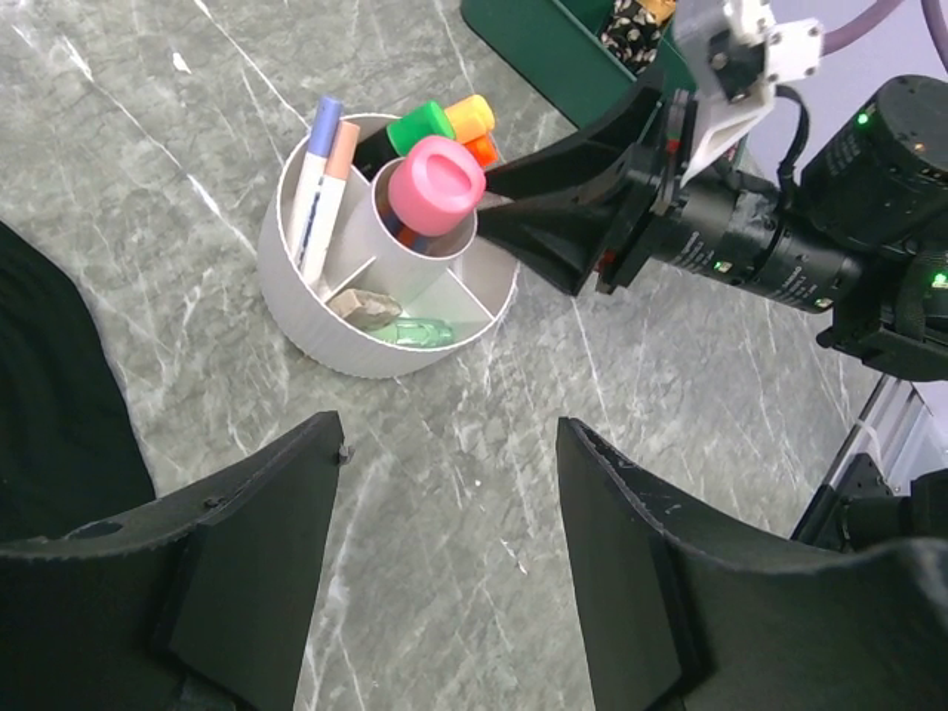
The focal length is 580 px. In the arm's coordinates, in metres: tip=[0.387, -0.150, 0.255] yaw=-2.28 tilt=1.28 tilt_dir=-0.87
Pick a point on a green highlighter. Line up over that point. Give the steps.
Green highlighter: at (390, 144)
Spot straight below the gripper: (274, 511)
Error right in the image: about 0.020 m
Error up in the image: about 0.199 m
Image right, in the arm's axes = (cos(yaw), sin(yaw)) = (cos(-2.28), sin(-2.28)) = (-0.651, -0.759)
Image up, in the arm's axes = (-sin(yaw), cos(yaw)) = (0.759, -0.651)
Move = error right * image right + error up * image up = 0.020 * (-0.651, -0.759) + 0.199 * (0.759, -0.651) = (0.138, -0.145) m
Target = tip + move = (0.387, -0.150) + (0.138, -0.145) = (0.525, -0.295) m
Length of the move = sqrt(0.138^2 + (-0.145)^2) = 0.200 m
Lined up before the move (within 0.02 m)? 0.200 >= 0.02, so no
